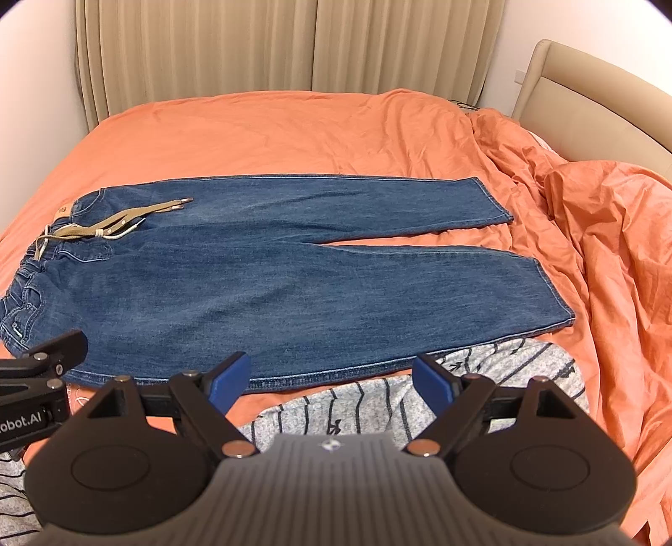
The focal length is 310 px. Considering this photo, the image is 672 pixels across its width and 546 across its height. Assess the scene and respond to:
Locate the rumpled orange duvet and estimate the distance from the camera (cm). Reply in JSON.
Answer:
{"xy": [588, 235], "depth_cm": 52.4}

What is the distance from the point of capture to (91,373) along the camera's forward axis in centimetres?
27.4

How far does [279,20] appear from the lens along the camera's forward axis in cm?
118.4

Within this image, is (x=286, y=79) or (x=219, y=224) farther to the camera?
(x=286, y=79)

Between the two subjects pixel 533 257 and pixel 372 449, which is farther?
pixel 533 257

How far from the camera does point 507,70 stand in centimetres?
132.5

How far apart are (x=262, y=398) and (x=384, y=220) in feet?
1.188

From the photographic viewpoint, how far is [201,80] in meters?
1.333

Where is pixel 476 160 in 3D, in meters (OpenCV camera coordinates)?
(0.364, -0.328, 0.720)

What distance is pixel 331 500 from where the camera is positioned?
4.2 centimetres

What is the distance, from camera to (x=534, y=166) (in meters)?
0.692

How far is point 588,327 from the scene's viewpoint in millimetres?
393

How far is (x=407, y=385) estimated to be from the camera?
11.88 inches

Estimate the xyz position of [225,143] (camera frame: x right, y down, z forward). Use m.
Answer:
(-0.288, -0.356, 0.697)

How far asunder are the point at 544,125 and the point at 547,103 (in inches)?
4.89

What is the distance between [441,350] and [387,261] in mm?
165

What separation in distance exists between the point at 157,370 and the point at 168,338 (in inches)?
1.64
